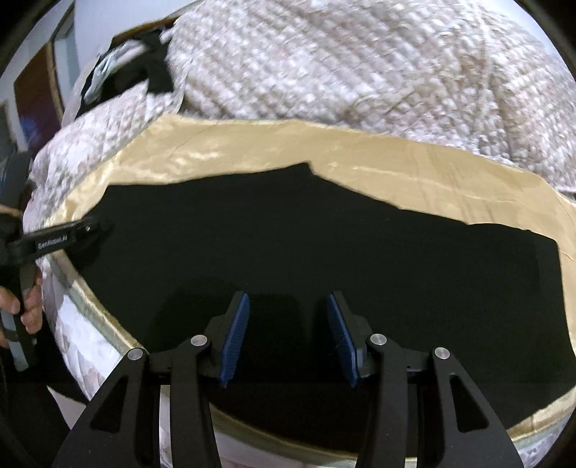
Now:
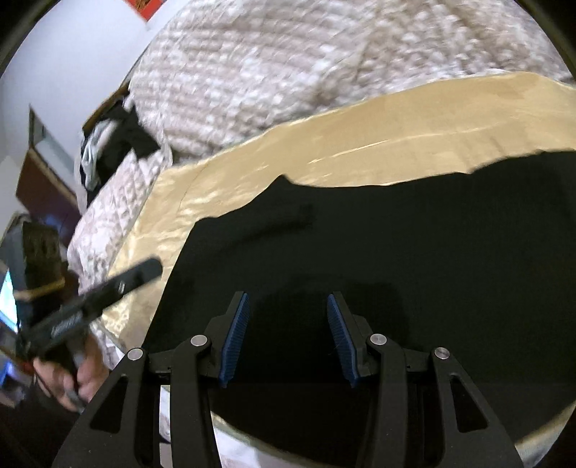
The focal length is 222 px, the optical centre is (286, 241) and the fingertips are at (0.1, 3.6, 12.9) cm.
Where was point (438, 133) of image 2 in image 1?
[446, 187]
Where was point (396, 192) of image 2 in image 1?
[408, 217]
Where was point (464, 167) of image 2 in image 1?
[463, 220]
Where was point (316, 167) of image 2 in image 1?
[334, 170]
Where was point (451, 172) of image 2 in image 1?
[456, 219]
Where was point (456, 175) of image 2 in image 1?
[460, 223]
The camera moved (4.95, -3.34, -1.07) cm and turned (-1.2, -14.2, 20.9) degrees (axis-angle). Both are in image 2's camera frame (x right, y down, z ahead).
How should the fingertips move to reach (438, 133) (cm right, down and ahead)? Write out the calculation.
Same point in image 1: (446, 187)
Lens distortion: noticeable, but triangulation still works here
With the camera's turn undone = (446, 187) rotated by (1.2, 14.2, -20.9) degrees = (508, 90)
Disparity in x = 508 - 438 = 70 px
Pixels from centre = 508 - 286 = 222 px
Depth = (focal length * move right - pixels from centre * move ahead) / disparity = (222 * 4.95 - 222 * (-1.07)) / 70 = (1098.9 - (-237.54)) / 70 = 1336.44 / 70 = 19.1 cm
Right of the camera: about 17.7 cm
Down from the camera: about -12.6 cm
From the fingertips = (right, down, depth) - fingertips = (17.7, -12.6, 19.1) - (0.1, 3.6, 12.9) = (17.6, -16.2, 6.2) cm
Between the fingers? no
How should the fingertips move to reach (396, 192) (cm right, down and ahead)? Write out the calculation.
Same point in image 1: (408, 217)
Lens distortion: too large to triangulate
Depth by eye: about 15.8 cm
Right of the camera: about 8.7 cm
Down from the camera: about -3.9 cm
From the fingertips = (right, down, depth) - fingertips = (8.7, -3.9, 15.8) - (0.1, 3.6, 12.9) = (8.6, -7.5, 2.9) cm
Between the fingers? no
